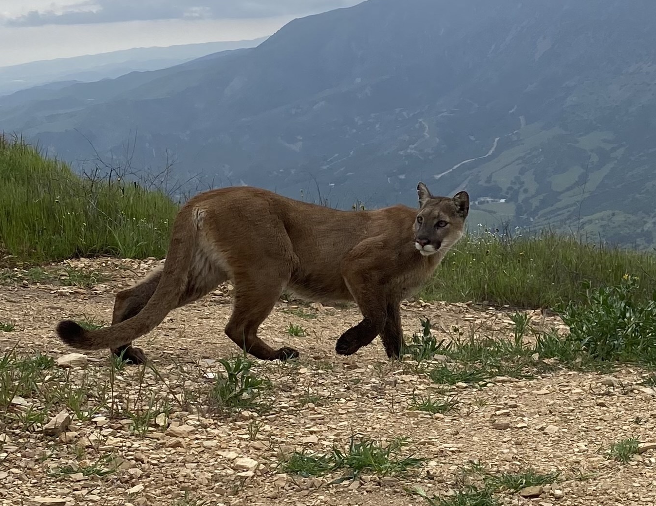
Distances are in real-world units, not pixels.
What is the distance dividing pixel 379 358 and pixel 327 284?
695 millimetres

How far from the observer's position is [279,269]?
20.2 ft

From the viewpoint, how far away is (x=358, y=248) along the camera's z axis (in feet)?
21.4

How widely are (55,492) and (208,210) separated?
2.89m

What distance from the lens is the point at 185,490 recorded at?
354 cm

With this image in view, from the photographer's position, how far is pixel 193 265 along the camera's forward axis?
19.8 ft

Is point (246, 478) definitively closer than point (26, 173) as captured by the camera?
Yes

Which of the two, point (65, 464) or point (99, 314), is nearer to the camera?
point (65, 464)

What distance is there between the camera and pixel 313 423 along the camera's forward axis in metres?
4.40

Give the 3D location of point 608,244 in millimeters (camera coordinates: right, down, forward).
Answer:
(3722, -110, 11226)

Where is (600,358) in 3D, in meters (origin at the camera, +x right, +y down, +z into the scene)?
(1.84, 0.71, 5.73)

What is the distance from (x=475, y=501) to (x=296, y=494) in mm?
734

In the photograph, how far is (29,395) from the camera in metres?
4.35

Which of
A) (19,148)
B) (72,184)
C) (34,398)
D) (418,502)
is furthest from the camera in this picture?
(19,148)

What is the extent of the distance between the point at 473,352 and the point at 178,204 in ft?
19.6

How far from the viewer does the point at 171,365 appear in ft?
18.1

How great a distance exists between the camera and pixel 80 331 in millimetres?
5008

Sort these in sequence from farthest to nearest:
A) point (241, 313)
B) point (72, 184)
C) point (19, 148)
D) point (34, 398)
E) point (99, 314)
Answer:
point (19, 148)
point (72, 184)
point (99, 314)
point (241, 313)
point (34, 398)

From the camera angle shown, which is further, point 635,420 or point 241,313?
point 241,313

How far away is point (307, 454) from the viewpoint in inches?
154

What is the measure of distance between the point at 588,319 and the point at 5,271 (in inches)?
219

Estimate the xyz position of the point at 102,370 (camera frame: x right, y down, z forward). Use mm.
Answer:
(-1345, 703, 5095)

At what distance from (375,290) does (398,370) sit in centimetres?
99
